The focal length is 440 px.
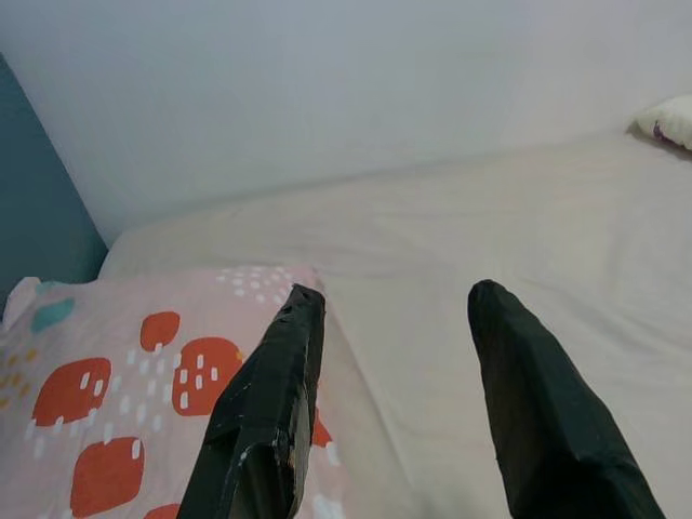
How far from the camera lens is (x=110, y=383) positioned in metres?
0.39

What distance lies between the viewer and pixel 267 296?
1.718ft

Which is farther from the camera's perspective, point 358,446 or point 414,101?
point 414,101

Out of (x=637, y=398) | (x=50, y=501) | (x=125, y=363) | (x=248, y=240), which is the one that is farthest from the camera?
(x=248, y=240)

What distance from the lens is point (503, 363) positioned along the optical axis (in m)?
0.08

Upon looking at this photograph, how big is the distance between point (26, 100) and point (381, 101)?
60.9 centimetres

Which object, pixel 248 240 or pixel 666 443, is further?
pixel 248 240

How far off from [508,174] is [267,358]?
3.107ft

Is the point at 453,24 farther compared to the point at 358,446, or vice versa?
the point at 453,24

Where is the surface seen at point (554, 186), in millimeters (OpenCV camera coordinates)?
(412, -145, 883)

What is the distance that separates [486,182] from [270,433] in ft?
3.00

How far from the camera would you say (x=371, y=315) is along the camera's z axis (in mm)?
642

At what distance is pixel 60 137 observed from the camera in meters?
0.77

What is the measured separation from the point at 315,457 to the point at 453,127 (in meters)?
0.76

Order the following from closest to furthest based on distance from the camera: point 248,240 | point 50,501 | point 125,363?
point 50,501
point 125,363
point 248,240

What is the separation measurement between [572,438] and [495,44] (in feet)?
3.12

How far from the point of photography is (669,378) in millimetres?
519

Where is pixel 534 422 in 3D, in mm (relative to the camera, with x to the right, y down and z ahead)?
(29, 25, 68)

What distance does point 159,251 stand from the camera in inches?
31.14

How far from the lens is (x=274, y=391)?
0.07 meters

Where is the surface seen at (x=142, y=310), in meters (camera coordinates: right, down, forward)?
(-0.221, 0.056, 0.470)

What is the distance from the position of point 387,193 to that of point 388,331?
36.6 centimetres

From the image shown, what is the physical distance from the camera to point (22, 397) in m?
0.40
